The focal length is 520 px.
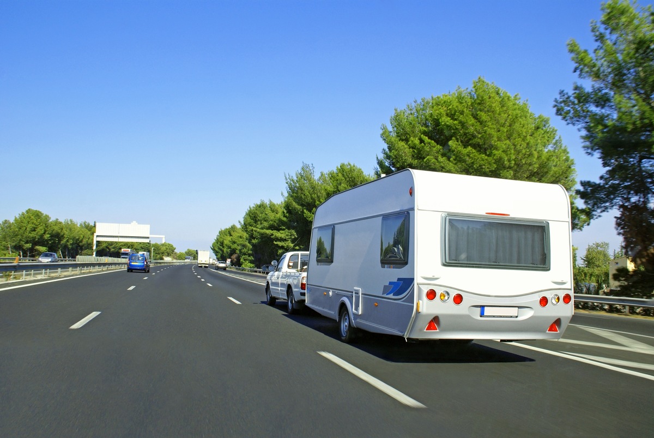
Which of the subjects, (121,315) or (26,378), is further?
(121,315)

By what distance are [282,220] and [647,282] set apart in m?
44.4

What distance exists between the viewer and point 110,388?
5793 mm

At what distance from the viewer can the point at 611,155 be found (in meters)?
22.2

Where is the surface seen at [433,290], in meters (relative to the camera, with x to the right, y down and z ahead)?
(1.46, 0.98, 7.18)

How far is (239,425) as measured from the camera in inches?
180

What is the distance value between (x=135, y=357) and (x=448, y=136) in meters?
24.5

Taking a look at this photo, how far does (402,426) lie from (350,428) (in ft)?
1.54

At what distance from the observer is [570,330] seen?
1260 cm

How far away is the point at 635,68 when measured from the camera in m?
22.1

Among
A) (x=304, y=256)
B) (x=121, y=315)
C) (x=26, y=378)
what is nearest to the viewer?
(x=26, y=378)

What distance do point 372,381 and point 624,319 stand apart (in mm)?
13622

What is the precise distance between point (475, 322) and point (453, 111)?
2253 centimetres

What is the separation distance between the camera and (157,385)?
5.99 m

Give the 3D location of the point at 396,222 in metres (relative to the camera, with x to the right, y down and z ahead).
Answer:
(1.06, 0.05, 7.96)

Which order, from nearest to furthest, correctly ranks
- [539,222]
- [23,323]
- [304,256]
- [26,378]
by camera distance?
[26,378] < [539,222] < [23,323] < [304,256]

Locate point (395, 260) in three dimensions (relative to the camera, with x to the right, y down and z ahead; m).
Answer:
(1.02, 0.62, 7.80)

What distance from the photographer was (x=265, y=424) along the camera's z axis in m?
4.61

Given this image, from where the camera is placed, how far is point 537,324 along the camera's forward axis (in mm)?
7688

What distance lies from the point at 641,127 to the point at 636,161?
5.96 feet

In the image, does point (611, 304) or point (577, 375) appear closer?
point (577, 375)

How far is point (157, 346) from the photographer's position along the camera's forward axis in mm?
8617

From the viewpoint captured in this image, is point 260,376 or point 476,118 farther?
point 476,118
